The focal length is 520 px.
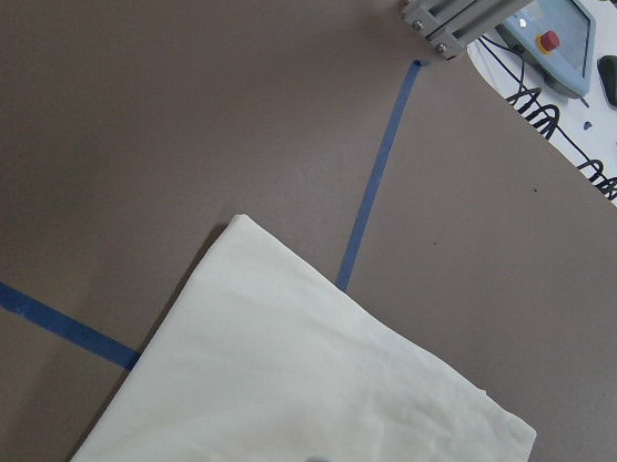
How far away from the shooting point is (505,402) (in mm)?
426

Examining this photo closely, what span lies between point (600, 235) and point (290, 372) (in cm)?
44.6

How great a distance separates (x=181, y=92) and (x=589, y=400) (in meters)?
0.459

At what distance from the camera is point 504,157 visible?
522mm

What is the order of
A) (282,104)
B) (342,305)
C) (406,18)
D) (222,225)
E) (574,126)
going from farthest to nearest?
(574,126)
(406,18)
(282,104)
(342,305)
(222,225)

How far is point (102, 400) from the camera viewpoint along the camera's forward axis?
25.8 cm

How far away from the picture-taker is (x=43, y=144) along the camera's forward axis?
0.899 feet

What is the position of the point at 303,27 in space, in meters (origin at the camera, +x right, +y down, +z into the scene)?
(-0.004, -0.163, 0.409)

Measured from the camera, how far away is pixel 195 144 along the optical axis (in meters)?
0.327

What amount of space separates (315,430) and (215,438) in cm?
6.6

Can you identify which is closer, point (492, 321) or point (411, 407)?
point (411, 407)

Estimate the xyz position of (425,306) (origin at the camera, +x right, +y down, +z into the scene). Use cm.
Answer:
(9.1, 5.9, 40.4)

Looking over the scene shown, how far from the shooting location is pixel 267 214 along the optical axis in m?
0.343

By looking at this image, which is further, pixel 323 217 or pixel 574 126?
pixel 574 126

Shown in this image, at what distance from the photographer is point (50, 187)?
27.0 cm

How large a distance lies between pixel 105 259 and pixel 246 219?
0.290ft

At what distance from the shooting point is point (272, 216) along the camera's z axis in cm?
34.5

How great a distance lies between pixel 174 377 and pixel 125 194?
10.6 centimetres

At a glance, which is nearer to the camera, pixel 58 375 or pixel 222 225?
pixel 58 375

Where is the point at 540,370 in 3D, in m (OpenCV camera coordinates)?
(0.207, 0.124, 0.464)

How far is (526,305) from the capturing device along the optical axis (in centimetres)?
47.7

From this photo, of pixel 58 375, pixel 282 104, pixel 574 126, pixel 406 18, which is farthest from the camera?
pixel 574 126

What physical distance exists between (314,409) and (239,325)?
7.2 cm
